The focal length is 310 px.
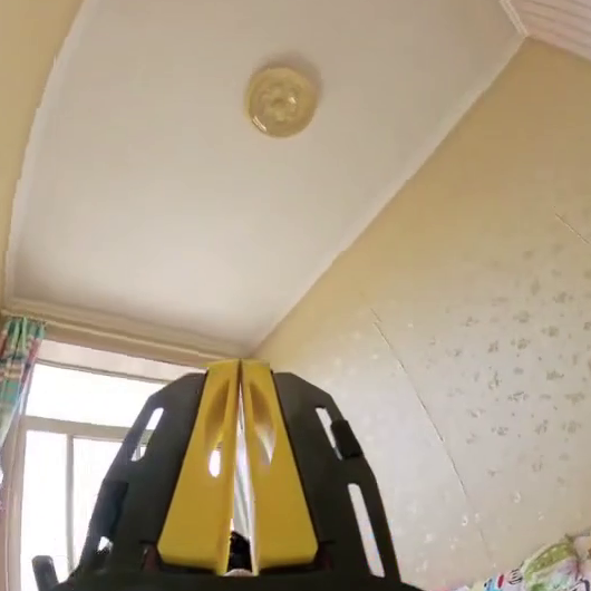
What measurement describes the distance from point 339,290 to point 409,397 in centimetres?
100.1

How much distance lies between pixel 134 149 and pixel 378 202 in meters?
1.67

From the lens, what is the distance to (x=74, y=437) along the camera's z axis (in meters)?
1.73

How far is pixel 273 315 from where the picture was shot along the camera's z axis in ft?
9.21

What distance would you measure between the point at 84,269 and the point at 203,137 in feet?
4.07

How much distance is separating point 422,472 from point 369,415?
0.51 meters

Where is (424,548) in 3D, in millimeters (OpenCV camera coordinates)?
(812, 1333, 1312)

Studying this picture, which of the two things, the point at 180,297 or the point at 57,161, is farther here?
the point at 180,297

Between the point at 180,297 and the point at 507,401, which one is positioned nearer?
the point at 507,401

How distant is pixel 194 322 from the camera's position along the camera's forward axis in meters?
2.60

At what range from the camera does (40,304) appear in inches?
76.56

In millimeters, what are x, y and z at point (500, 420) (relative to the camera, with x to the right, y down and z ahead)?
(1078, 560, 1350)

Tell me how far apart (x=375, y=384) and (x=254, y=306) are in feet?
4.01

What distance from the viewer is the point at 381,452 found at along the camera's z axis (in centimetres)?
175.7

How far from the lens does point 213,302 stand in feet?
8.24

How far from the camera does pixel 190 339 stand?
2.69 metres

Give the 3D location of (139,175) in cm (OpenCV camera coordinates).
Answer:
(-87.8, -75.6, 166.9)

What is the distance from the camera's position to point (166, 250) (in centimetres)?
205.9

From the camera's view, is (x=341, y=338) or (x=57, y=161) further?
(x=341, y=338)

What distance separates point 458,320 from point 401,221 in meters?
0.83

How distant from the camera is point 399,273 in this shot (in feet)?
6.88
